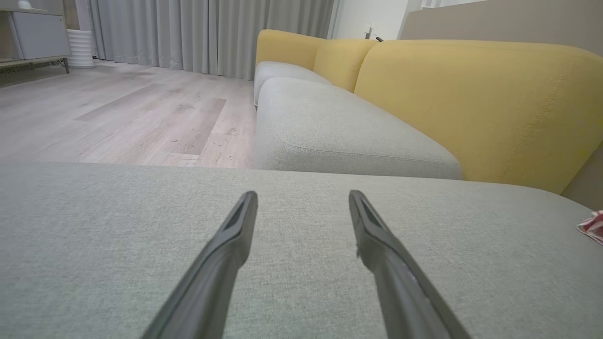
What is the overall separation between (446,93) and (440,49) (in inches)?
8.55

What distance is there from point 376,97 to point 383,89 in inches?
2.71

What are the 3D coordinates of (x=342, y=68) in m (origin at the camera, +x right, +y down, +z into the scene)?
(0.297, -0.808, 1.658)

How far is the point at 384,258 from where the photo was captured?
2.93 inches

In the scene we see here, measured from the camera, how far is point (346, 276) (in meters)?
0.170

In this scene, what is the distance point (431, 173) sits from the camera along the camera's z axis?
1.955 feet

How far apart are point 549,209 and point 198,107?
6.156 feet

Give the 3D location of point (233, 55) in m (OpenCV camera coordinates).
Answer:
(-0.899, -1.654, 3.035)

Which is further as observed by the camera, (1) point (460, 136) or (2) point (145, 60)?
(2) point (145, 60)

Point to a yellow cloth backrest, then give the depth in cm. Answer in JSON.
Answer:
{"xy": [471, 103], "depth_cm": 67.9}

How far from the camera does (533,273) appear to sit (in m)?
0.203

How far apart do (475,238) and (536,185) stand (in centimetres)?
58.7

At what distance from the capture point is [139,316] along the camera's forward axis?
0.124 metres

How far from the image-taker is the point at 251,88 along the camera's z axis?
2649 mm

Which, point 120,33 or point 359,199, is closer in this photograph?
point 359,199

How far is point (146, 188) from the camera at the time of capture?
236 mm

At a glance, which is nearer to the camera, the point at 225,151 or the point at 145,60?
the point at 225,151

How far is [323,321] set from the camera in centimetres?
13.9
